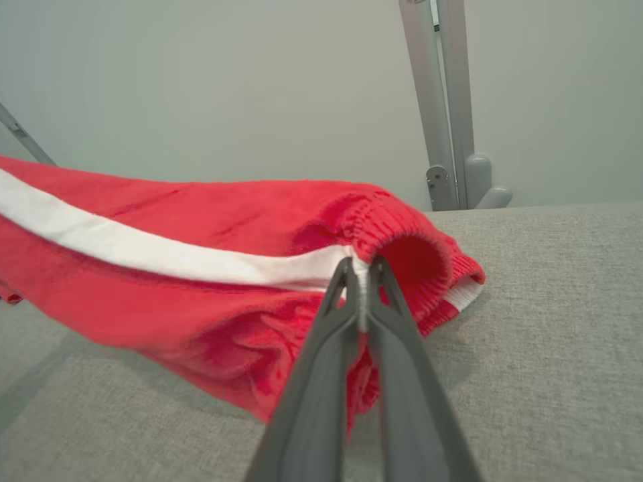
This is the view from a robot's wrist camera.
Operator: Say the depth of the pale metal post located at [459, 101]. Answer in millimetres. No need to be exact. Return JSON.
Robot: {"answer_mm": 453}
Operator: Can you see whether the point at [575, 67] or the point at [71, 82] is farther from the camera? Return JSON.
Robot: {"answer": "point at [71, 82]"}
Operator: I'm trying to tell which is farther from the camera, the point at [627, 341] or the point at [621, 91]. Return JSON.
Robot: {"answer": "point at [621, 91]"}
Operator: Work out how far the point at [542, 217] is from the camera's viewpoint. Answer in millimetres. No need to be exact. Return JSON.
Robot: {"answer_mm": 225}
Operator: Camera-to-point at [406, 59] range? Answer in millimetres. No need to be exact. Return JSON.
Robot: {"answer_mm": 439}
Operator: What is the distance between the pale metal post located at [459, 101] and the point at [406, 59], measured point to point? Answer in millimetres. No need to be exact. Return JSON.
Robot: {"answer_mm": 96}
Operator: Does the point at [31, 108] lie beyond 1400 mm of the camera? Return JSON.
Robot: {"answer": false}
